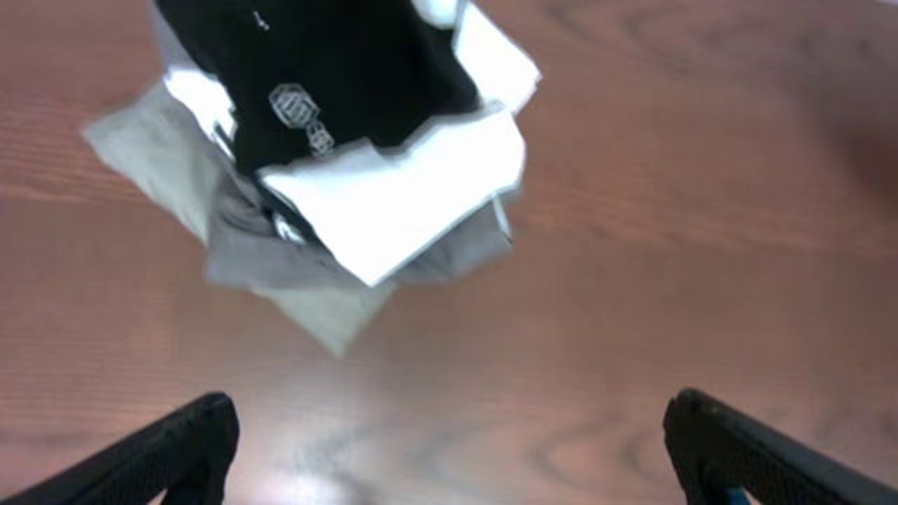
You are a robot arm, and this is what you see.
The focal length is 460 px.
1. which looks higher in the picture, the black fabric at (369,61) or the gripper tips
The black fabric at (369,61).
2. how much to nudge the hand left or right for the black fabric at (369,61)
Left 5.0cm.
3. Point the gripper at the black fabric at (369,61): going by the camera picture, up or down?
Up.
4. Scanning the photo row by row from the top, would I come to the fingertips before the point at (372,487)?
Yes.
